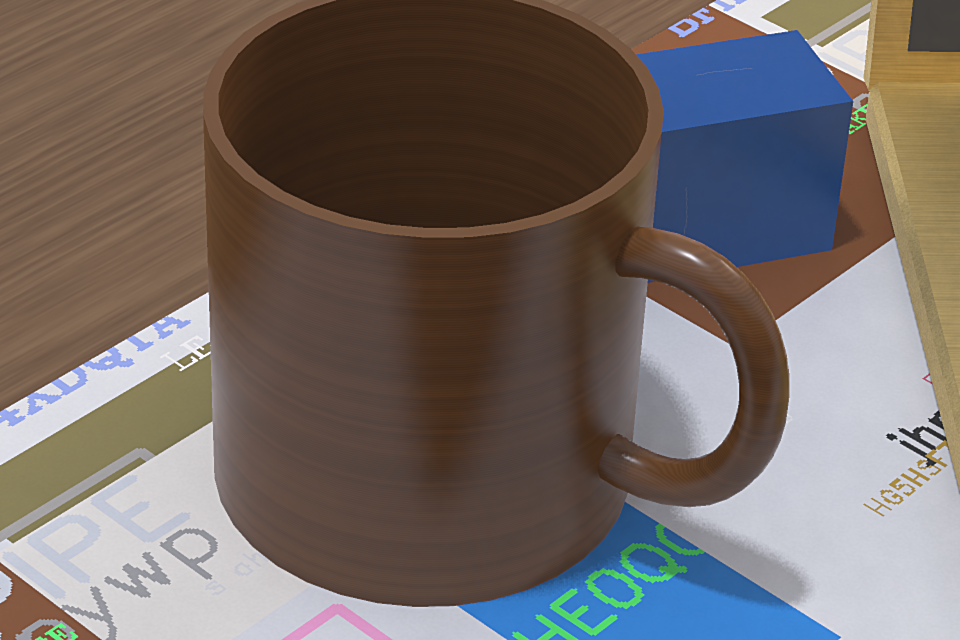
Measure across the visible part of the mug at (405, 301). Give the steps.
Actual size ~ 11.2 cm
Edge pixels: (209, 308), (758, 291)
Apparent size = sqrt((758 - 209)**2 + (308 - 291)**2) = 549 px
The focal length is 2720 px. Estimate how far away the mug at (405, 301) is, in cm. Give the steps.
Distance from the camera = focal length * actual size / apparent size = 2720 * 11.2 / 549 = 55.5 cm
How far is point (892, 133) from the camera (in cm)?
68.0
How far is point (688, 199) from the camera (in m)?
0.64
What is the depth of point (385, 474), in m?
0.54
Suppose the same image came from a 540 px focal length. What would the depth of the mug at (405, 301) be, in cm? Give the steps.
Distance from the camera = focal length * actual size / apparent size = 540 * 11.2 / 549 = 11.0 cm
